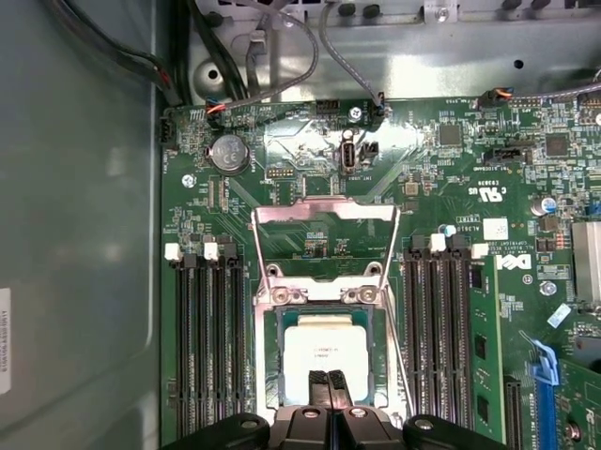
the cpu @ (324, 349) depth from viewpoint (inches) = 7.6
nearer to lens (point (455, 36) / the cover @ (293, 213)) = cover @ (293, 213)
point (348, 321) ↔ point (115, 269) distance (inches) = 4.6
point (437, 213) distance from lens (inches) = 8.0
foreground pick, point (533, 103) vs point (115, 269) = point (115, 269)
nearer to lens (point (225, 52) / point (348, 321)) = point (348, 321)
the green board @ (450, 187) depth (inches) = 8.0
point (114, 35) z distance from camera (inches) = 6.5
